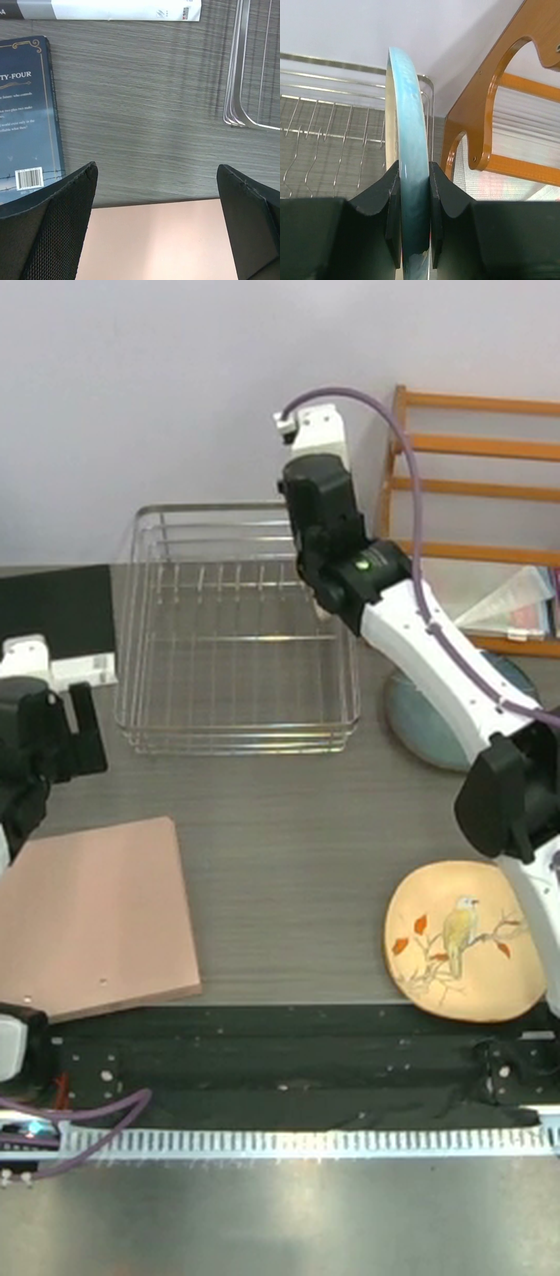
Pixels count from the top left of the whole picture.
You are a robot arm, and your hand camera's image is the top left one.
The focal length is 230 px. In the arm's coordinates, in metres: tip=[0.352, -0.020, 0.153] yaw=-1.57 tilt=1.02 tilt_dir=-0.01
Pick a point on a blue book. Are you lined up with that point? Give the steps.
Blue book: pixel (12, 117)
Spot straight below the gripper: (157, 171)
Gap right in the image ≈ -0.171 m
Gap up in the image ≈ 0.062 m
Image right, in the arm's axes = (cos(yaw), sin(yaw)) = (cos(-1.57), sin(-1.57)) = (0.001, -1.000)
Image up, in the arm's axes = (-sin(yaw), cos(yaw)) = (1.000, 0.001)
Move = gap right × image right + gap up × image up = -0.171 × (0.001, -1.000) + 0.062 × (1.000, 0.001) = (0.062, 0.171) m
New position = tip + move = (0.352, -0.020) + (0.062, 0.171) = (0.414, 0.151) m
Length of the move = √(0.062² + 0.171²) = 0.182 m
Lined up (within 0.02 m)? 0.182 ≥ 0.02, so no
